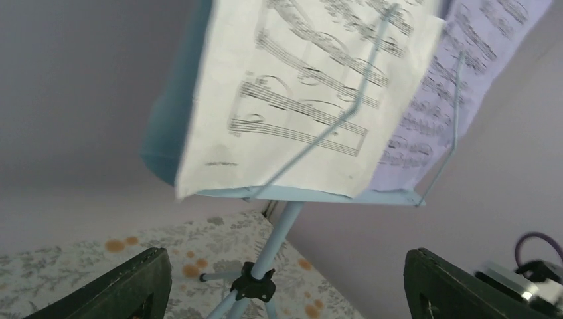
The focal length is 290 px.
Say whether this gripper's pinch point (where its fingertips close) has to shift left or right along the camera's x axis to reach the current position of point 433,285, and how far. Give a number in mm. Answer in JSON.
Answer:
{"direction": "right", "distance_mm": 38}

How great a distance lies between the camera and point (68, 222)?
1.904 ft

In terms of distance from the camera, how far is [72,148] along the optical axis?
0.506 m

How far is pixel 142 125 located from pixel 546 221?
34.56 inches

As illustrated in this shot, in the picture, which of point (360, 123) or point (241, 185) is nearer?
point (241, 185)

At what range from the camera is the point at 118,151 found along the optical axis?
1.865 ft

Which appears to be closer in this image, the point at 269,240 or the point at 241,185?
the point at 241,185

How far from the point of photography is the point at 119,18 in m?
0.447

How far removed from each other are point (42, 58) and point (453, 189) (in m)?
0.872

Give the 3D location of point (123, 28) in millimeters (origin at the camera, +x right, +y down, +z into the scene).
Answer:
(-256, -209, 457)

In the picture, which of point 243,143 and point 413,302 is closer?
point 413,302

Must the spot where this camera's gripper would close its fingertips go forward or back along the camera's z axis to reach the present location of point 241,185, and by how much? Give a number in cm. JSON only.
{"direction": "forward", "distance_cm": 9.7}

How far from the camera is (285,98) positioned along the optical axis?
0.646ft

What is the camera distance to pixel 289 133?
215 millimetres

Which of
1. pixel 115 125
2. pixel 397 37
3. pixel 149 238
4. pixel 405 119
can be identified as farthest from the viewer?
pixel 149 238

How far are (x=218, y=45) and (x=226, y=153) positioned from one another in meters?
0.059

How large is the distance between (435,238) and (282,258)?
431mm

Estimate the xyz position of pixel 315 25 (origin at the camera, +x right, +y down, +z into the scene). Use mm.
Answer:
(21, -88, 189)

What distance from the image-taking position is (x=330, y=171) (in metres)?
0.257

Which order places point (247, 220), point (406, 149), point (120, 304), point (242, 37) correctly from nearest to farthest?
1. point (120, 304)
2. point (242, 37)
3. point (406, 149)
4. point (247, 220)

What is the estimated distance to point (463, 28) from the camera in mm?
290

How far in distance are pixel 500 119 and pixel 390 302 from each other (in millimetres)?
562

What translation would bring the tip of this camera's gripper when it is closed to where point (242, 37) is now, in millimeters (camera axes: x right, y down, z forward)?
(-22, -95, 48)

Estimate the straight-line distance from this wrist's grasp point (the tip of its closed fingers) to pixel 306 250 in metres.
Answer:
0.948

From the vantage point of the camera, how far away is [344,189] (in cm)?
27.3

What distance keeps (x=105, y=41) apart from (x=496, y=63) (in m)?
0.563

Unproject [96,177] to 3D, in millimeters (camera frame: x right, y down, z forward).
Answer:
(-371, 37, 568)
